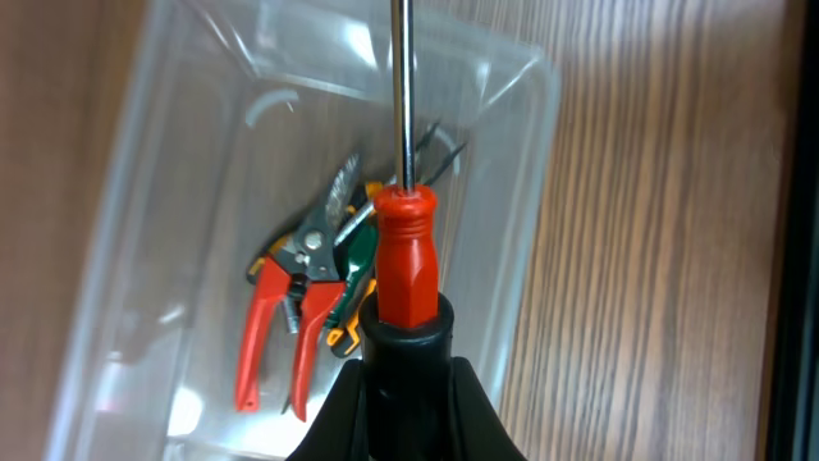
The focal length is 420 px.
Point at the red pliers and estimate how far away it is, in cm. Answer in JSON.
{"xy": [302, 260], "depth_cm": 24.6}
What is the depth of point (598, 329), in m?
0.30
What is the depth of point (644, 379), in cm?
31.0
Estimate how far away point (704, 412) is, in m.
0.32
